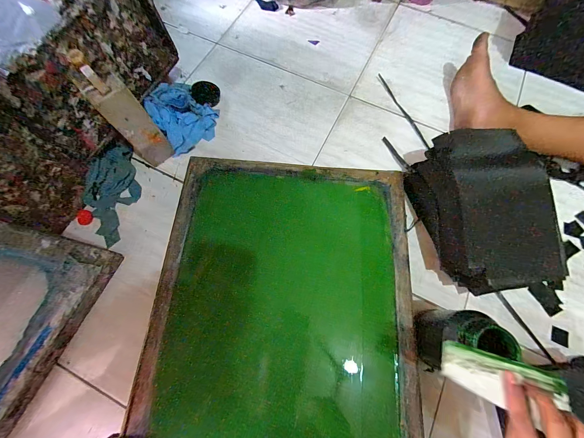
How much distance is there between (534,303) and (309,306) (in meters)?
0.436

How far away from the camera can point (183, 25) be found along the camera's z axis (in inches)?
28.94

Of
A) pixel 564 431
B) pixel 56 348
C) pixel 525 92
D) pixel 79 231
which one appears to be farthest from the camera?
pixel 525 92

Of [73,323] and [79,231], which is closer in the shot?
[73,323]

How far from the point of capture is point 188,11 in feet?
2.512

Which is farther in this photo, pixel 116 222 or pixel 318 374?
pixel 116 222

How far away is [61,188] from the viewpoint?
1.612ft

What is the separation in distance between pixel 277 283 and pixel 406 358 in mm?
252

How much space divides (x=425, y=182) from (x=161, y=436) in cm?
63.1

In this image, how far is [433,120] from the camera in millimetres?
635

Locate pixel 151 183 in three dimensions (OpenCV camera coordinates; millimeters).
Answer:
(-323, -82, 598)

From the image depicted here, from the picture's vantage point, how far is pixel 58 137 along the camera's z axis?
0.480m

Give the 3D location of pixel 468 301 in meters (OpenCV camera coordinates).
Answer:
(0.346, 0.161, 0.507)

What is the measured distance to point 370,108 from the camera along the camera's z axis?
0.649m

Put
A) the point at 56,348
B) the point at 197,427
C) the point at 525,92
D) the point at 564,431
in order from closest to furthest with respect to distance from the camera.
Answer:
1. the point at 564,431
2. the point at 197,427
3. the point at 56,348
4. the point at 525,92

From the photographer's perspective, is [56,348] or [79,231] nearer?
[56,348]

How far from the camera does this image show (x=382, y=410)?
16.00 inches

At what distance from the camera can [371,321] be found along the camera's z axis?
460 millimetres

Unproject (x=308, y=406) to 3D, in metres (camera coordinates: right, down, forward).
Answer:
(0.027, 0.304, 0.421)

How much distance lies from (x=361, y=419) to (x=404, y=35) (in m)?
0.931

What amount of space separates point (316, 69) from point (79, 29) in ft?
1.650

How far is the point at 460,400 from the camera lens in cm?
45.5

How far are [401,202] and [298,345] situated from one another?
1.119ft
